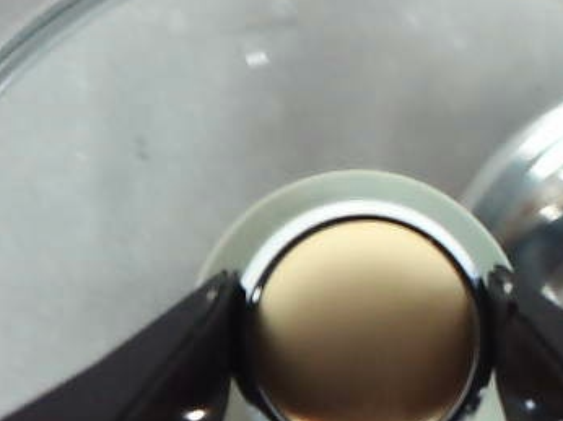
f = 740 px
how far between point [425, 312] and point [425, 80]
I need it in centimeters. -> 34.1
closest to cam between point [503, 223] and point [544, 348]? -> point [544, 348]
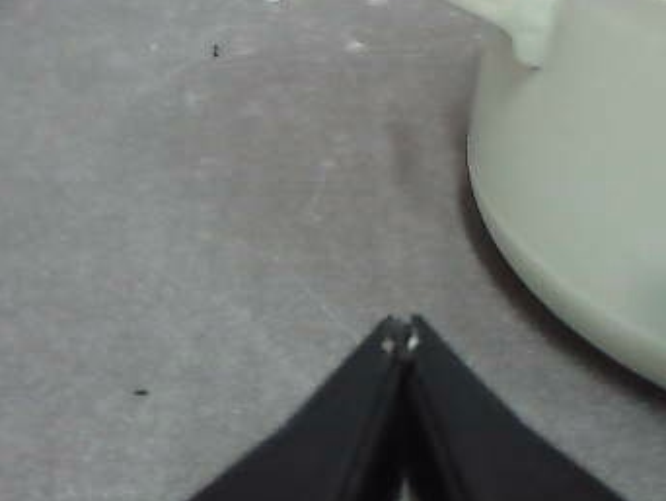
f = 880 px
how far between point [14, 137] and point [462, 252]
I need it in centimeters. -> 20.9
closest to cam between point [238, 178] and point [279, 0]? -> point [238, 178]
